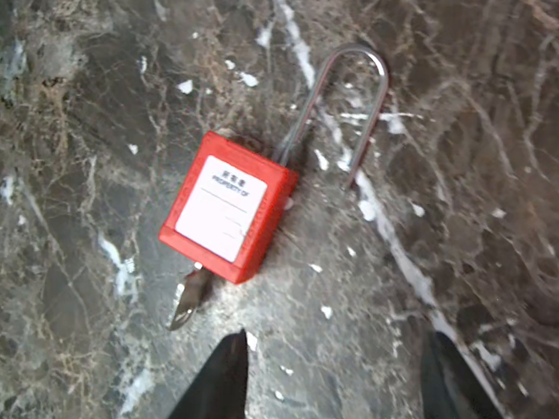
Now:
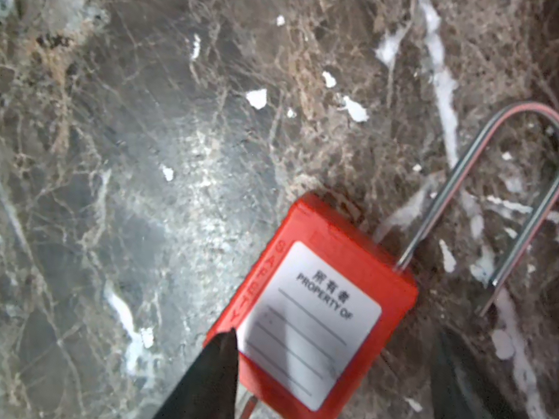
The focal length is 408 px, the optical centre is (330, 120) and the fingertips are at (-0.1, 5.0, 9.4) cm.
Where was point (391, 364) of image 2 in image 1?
[296, 243]
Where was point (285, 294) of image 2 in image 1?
[206, 190]
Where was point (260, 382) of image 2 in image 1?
[197, 251]
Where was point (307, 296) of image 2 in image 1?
[219, 188]
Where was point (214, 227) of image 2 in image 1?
[167, 177]
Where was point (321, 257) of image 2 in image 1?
[224, 161]
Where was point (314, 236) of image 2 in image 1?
[219, 150]
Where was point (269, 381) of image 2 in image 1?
[202, 250]
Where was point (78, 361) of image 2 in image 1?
[84, 294]
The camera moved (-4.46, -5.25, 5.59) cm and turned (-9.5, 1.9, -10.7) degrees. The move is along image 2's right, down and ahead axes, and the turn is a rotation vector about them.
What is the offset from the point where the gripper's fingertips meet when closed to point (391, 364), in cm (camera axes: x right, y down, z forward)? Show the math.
In image 1: (296, 243)
Lens distortion: small
With the camera's turn undone = (296, 243) rotated by (9.5, -1.9, 10.7) degrees = (268, 163)
Parallax in y = 163 - 364 = -201 px
Pixels from centre = 163 - 120 = 43 px
Depth = (focal length * move down - pixels from centre * move ahead) / parallax = (408 * (-5.25) - 43 * 5.59) / (-201) = (-2142 - 240.37) / (-201) = -2382.37 / (-201) = 11.9 cm
Right of the camera: about 1.8 cm
Down from the camera: about 6.7 cm
Offset = (right, down, depth) - fingertips = (1.8, 6.7, 11.9) - (-0.1, 5.0, 9.4) = (1.9, 1.7, 2.5) cm
If I closed now, would that point be between the fingertips? no
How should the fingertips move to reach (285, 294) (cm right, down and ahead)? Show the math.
In image 1: (206, 190)
Lens distortion: small
With the camera's turn undone = (206, 190) rotated by (9.5, -1.9, 10.7) degrees = (188, 97)
Parallax in y = 97 - 294 = -197 px
Pixels from centre = 97 - 120 = -23 px
Depth = (focal length * move down - pixels from centre * move ahead) / parallax = (408 * (-5.25) - (-23) * 5.59) / (-197) = (-2142 - (-128.57)) / (-197) = -2013.43 / (-197) = 10.2 cm
Right of the camera: about -1.1 cm
Down from the camera: about 4.1 cm
Offset = (right, down, depth) - fingertips = (-1.1, 4.1, 10.2) - (-0.1, 5.0, 9.4) = (-1.0, -0.9, 0.8) cm
If I closed now, would that point be between the fingertips? maybe
